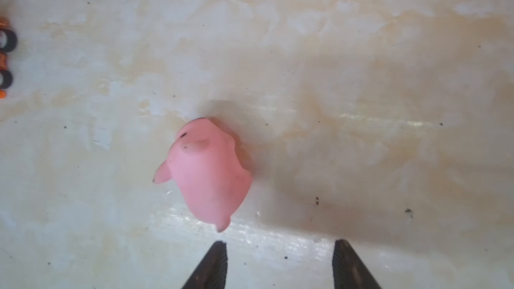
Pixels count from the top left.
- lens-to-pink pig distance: 4.2 in.
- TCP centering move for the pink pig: Left 1.2 in / up 0.7 in.
